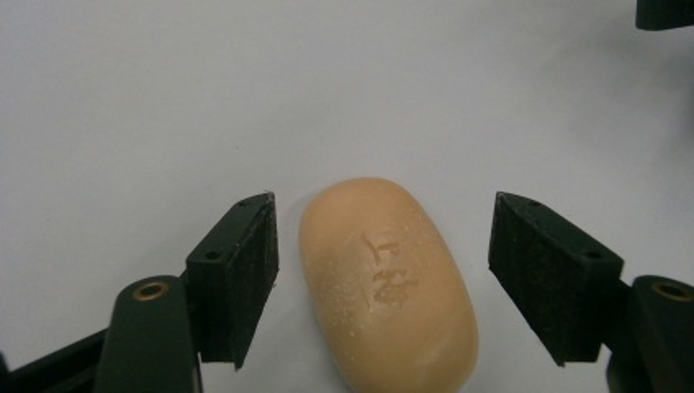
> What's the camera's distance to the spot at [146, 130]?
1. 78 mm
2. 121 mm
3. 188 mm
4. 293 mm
3.
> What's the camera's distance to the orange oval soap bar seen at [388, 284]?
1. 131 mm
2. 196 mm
1.
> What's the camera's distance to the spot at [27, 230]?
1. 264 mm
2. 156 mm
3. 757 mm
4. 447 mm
2.
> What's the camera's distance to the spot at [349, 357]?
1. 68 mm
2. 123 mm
2.
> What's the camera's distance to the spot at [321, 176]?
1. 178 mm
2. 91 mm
1.
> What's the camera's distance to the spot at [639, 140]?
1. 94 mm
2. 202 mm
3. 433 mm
2.
